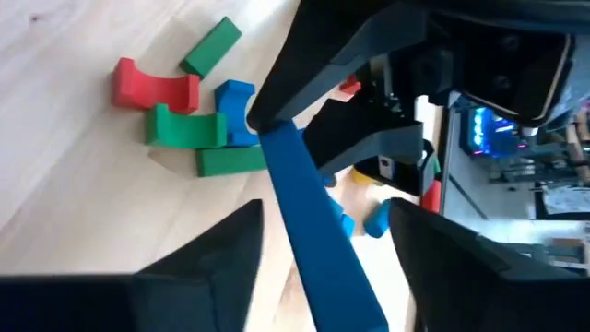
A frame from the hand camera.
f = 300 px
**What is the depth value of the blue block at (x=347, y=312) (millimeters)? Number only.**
65

